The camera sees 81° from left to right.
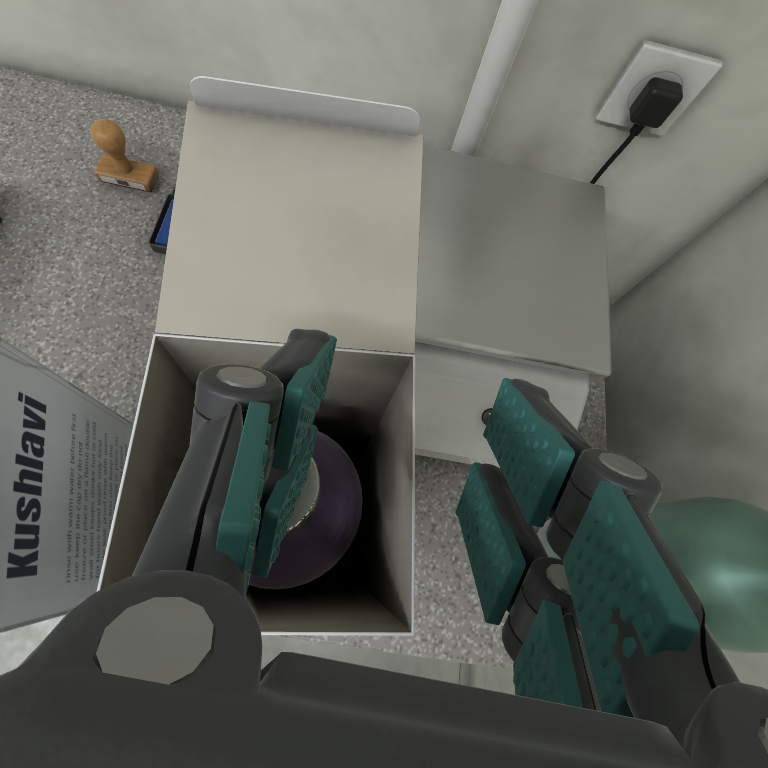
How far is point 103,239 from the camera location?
0.506 metres

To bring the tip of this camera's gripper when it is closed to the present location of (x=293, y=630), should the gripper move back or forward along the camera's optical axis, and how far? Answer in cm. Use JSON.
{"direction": "forward", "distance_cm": 2.6}

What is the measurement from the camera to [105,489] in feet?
0.809

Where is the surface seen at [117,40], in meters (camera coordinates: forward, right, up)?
(0.515, -0.305, 0.394)

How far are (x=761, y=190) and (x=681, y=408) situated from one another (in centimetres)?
28.8

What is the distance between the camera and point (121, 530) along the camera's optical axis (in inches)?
6.31

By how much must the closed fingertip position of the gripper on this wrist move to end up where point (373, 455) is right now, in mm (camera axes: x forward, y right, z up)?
(187, -12, -30)

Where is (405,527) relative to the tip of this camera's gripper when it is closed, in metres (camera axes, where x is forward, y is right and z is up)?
(0.053, 0.004, -0.037)

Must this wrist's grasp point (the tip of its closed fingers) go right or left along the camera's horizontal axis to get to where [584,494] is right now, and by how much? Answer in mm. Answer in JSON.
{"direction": "right", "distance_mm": 35}

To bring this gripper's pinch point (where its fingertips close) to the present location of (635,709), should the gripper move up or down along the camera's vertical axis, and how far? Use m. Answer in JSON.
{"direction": "down", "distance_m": 0.019}

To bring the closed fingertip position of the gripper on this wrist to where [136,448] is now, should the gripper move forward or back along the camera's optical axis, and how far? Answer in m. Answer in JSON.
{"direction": "forward", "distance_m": 0.041}

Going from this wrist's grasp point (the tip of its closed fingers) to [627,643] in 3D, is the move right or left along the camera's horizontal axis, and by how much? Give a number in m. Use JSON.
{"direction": "right", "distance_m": 0.027}

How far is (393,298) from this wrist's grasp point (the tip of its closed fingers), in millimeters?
89

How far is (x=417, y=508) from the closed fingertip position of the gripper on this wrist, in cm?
34.6

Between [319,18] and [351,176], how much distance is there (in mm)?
387

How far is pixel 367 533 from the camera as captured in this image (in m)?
0.316

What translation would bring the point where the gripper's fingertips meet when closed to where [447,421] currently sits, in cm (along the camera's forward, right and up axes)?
(30.4, 5.6, -1.6)

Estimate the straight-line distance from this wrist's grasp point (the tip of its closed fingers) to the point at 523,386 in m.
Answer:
0.040

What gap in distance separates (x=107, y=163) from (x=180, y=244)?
1.486 ft

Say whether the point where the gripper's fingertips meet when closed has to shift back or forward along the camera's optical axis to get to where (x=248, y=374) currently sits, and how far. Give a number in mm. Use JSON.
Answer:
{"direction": "back", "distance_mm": 41}
